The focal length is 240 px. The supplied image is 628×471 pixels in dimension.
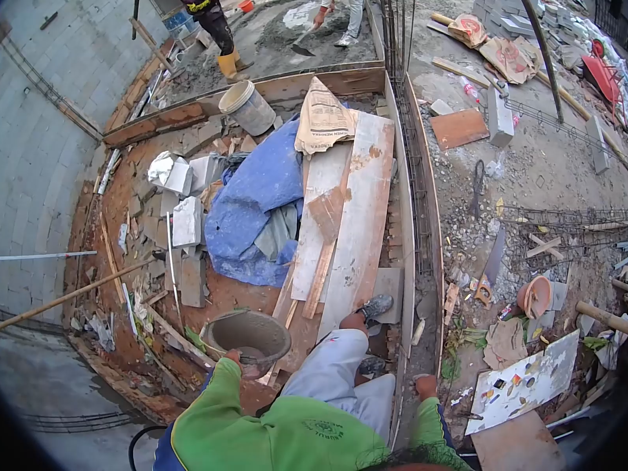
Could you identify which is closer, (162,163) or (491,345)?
(491,345)

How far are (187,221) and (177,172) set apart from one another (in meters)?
0.343

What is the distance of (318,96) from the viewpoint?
1.341 m

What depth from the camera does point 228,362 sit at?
55.5 cm

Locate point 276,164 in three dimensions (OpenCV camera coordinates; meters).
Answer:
(-0.221, -0.409, 1.344)

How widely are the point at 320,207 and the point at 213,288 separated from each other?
974 millimetres

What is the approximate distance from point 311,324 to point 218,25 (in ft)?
7.990

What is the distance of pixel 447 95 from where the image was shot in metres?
1.463

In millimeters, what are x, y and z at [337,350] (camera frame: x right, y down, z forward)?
(70, 354, 673)

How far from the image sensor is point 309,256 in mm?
1301

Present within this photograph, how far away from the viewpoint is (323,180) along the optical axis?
4.490 ft

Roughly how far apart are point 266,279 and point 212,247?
387 millimetres

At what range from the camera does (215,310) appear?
151.7 centimetres

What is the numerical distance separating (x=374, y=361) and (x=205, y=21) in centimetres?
283.0

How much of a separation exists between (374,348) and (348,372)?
0.715 m

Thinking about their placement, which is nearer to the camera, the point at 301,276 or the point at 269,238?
the point at 301,276

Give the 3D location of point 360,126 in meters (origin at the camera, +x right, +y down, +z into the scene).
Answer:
(0.278, -0.641, 1.305)

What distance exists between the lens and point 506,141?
1282 millimetres

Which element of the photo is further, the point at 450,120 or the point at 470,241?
the point at 450,120

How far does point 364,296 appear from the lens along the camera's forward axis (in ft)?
4.142

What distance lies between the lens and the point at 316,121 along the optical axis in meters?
1.315
